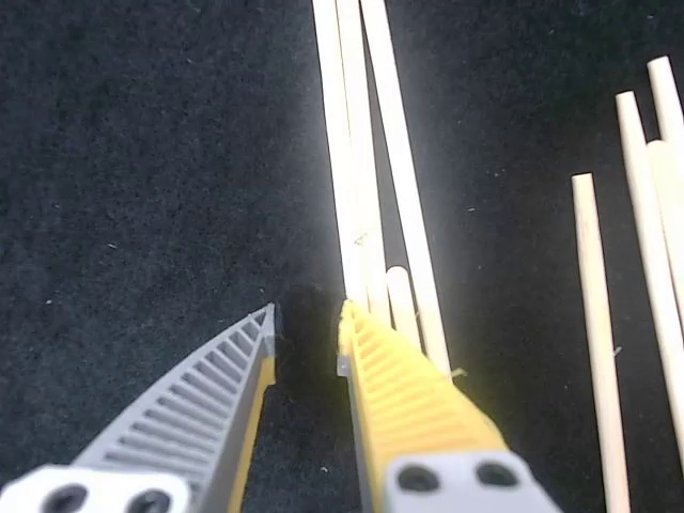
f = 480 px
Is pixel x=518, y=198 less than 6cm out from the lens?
No.

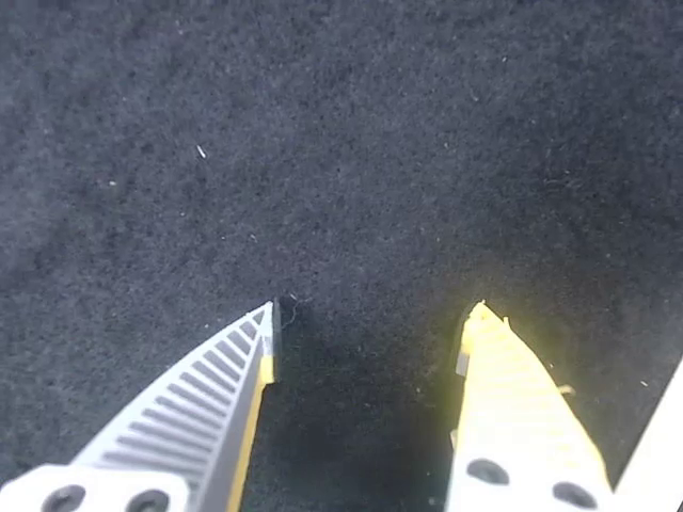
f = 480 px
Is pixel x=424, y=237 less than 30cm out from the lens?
Yes.

